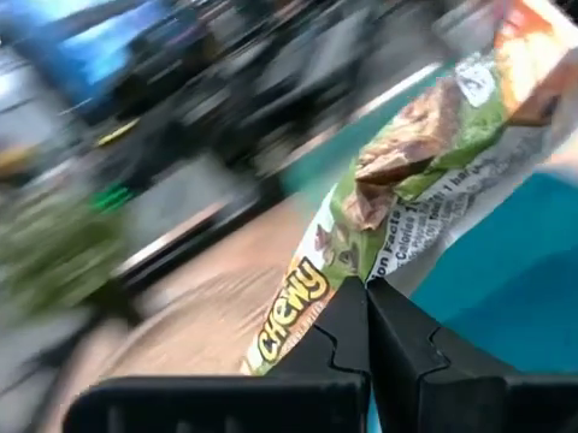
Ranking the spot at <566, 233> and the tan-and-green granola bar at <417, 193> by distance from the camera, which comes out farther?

the spot at <566, 233>

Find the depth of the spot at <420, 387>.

around 0.06 m

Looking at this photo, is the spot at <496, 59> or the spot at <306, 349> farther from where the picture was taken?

the spot at <496, 59>

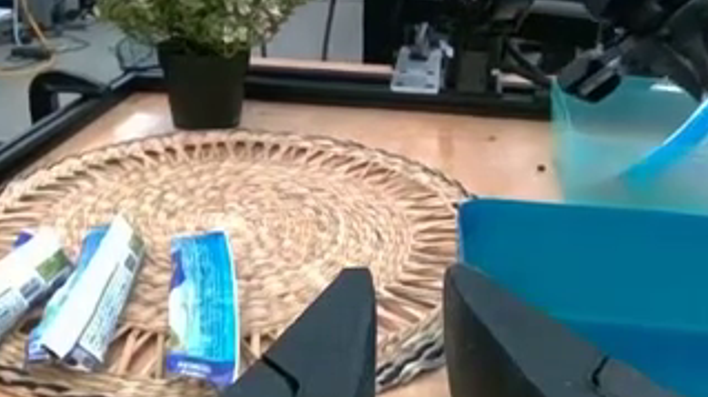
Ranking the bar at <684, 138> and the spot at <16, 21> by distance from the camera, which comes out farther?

the spot at <16, 21>

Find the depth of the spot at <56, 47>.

around 3.76 m

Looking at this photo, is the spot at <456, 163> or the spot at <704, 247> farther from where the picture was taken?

the spot at <456, 163>

